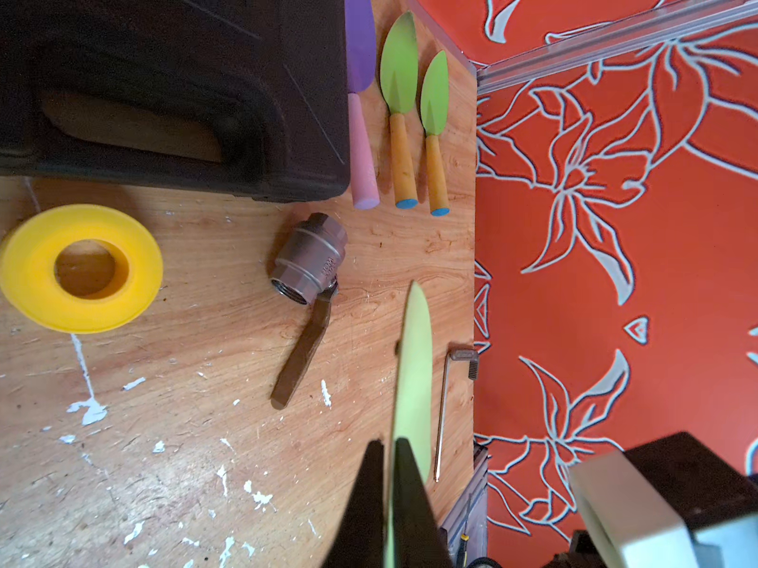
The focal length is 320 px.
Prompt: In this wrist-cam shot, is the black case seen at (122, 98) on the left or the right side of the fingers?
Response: left

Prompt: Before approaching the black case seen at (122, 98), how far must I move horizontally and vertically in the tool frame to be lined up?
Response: Left: 135 mm and up: 90 mm.

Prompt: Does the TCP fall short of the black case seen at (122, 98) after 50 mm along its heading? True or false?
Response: True.

